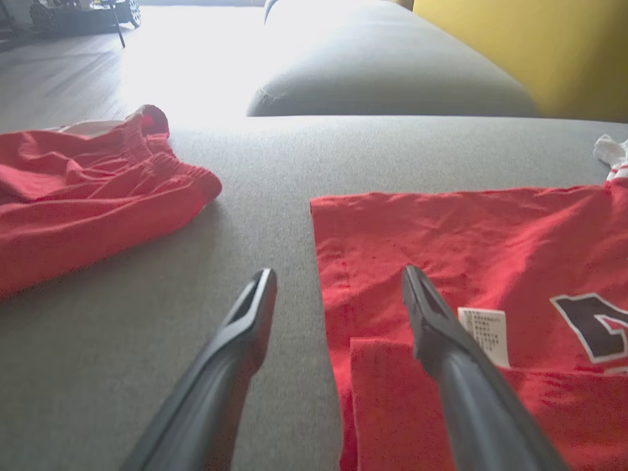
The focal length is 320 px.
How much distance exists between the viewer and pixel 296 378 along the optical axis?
161 mm

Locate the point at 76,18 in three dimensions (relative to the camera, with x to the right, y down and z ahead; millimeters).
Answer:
(-1491, -1361, 1971)

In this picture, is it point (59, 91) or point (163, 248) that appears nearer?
point (163, 248)

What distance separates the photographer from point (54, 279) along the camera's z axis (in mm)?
205

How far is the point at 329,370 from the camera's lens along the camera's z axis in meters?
0.164

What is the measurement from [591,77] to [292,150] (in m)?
0.578

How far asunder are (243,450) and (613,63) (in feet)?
2.440

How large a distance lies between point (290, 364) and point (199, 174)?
14.7 cm

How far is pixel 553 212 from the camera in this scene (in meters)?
0.232

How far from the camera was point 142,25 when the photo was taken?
7.238ft

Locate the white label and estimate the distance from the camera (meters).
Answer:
(485, 333), 0.165 meters

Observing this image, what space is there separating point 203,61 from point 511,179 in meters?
1.813

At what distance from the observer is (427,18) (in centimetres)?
107.2

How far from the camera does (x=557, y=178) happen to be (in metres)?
0.278

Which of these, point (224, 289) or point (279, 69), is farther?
point (279, 69)

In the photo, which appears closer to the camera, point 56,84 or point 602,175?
point 602,175

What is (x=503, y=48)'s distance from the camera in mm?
697

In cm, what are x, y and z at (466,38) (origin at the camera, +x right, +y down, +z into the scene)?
(42.8, -55.4, 84.3)
